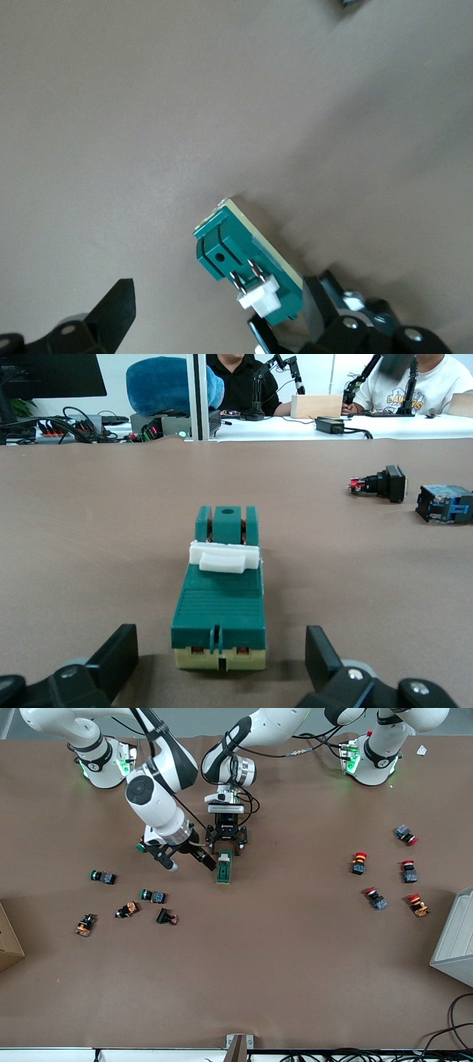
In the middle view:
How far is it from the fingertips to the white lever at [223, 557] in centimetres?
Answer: 5.2 cm
